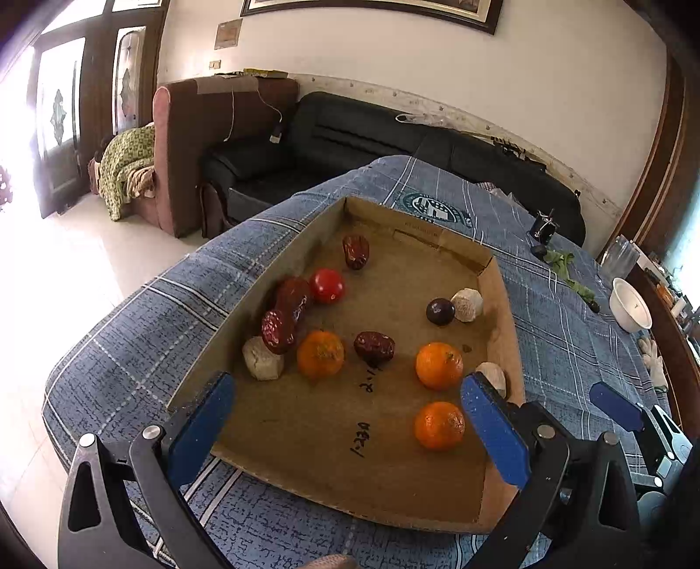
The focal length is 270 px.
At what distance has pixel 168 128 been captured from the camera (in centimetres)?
86.1

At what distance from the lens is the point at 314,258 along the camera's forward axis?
0.267m

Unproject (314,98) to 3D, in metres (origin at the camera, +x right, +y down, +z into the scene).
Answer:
(-0.207, -1.197, 1.313)

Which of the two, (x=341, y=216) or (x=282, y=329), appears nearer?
(x=282, y=329)

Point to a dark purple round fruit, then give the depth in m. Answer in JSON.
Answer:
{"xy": [440, 311], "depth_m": 0.228}

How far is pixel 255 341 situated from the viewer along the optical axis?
0.165m

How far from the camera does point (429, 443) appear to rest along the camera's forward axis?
14.0cm

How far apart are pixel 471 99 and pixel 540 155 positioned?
50.8 cm

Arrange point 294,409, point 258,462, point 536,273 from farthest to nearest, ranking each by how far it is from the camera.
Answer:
point 536,273 → point 294,409 → point 258,462

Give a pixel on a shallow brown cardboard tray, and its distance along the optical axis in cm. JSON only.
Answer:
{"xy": [499, 495], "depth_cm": 11.7}

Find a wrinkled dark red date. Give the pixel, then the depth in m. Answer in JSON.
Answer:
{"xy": [374, 347], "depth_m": 0.184}

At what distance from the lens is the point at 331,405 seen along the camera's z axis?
0.534 feet

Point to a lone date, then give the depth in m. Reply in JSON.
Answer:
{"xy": [355, 252], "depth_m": 0.253}

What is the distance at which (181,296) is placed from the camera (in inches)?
7.38

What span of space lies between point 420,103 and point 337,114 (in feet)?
1.636

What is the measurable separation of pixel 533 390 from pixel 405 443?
0.150 meters

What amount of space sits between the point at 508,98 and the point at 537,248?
4.221ft

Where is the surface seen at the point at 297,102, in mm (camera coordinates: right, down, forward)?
(-324, -1221, 1368)

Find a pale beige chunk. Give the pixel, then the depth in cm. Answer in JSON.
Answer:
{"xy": [261, 364], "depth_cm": 15.7}

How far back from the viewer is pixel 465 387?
0.335 ft

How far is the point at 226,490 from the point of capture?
10.4 centimetres

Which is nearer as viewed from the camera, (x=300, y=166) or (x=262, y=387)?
(x=262, y=387)

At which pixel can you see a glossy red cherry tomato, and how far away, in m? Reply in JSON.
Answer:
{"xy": [327, 286], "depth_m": 0.209}
